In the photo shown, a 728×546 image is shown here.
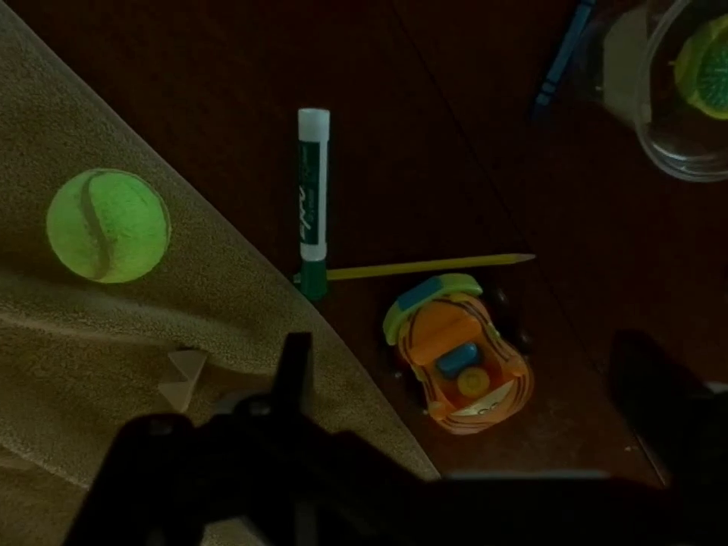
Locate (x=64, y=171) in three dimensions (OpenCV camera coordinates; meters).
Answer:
(-0.176, -0.060, 0.325)

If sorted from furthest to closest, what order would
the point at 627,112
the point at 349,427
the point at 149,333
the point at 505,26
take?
1. the point at 349,427
2. the point at 149,333
3. the point at 505,26
4. the point at 627,112

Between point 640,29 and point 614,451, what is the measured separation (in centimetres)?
36.0

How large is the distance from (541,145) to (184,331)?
0.265 metres

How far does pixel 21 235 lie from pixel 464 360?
0.288 metres

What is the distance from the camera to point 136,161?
0.330 metres

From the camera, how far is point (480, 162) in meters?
0.365

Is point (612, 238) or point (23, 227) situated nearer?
point (23, 227)

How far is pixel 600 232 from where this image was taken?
0.401 metres

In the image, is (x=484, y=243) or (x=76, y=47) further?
(x=484, y=243)

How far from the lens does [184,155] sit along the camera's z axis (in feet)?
1.102

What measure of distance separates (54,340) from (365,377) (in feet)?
0.713

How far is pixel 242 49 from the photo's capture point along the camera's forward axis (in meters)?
0.316

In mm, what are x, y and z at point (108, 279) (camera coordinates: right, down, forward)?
(-141, 4, 304)

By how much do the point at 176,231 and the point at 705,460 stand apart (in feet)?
1.040

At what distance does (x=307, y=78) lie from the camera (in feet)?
1.074

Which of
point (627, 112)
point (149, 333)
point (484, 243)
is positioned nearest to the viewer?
point (627, 112)

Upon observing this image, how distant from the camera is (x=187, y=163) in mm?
338

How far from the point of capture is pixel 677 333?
45.1 centimetres

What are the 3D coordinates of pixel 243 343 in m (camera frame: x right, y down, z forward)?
(-0.084, 0.049, 0.384)

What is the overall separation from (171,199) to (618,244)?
0.312m

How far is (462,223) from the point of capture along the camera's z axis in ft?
1.256
